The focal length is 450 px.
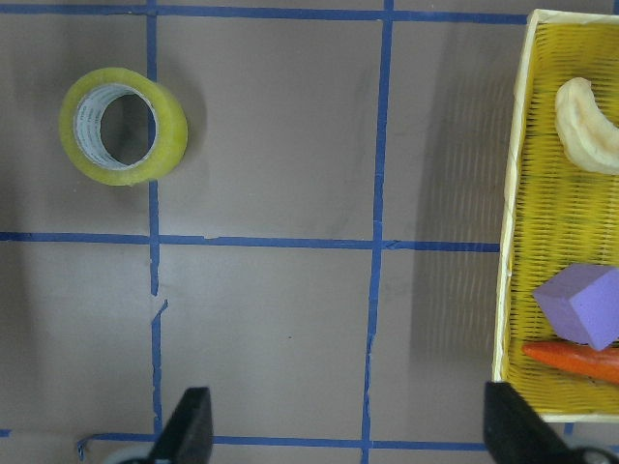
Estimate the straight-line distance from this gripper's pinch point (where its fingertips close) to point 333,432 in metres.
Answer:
0.406

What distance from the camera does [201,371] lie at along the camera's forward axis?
20.34 inches

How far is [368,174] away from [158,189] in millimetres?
227

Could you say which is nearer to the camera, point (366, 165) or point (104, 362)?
point (366, 165)

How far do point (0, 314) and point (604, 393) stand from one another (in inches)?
26.47

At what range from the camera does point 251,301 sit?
503mm

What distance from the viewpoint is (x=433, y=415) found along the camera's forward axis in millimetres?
522

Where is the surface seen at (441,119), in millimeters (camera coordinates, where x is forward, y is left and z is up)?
(473, -138, 120)

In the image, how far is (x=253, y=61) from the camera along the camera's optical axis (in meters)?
0.465

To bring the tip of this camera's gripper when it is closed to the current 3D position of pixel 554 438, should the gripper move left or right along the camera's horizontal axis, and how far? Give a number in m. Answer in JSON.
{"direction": "right", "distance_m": 0.049}

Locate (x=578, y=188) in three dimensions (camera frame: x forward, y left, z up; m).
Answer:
(0.477, -0.286, 0.048)

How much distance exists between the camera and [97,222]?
1.616 ft

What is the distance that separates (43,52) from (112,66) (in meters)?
0.074

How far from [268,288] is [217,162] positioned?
0.148m

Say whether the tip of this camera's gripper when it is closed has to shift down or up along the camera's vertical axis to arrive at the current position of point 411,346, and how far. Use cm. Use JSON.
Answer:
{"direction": "down", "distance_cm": 7.1}

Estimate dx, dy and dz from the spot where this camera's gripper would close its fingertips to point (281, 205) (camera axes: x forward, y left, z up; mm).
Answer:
(327, 43, 88)

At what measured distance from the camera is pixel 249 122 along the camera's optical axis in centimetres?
47.4

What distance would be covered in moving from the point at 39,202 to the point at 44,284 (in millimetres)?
93

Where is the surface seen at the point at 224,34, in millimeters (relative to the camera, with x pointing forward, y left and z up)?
(460, 88, 205)

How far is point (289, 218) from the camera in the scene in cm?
48.9

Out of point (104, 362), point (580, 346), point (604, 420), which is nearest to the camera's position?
point (604, 420)

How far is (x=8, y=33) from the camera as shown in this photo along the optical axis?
462 millimetres

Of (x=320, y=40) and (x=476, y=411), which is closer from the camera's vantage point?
(x=320, y=40)

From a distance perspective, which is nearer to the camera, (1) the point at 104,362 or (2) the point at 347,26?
(2) the point at 347,26

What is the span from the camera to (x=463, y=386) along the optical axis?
0.517 m

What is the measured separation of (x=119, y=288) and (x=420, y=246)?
1.109ft

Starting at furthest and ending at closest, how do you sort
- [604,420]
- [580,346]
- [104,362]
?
[104,362] → [580,346] → [604,420]
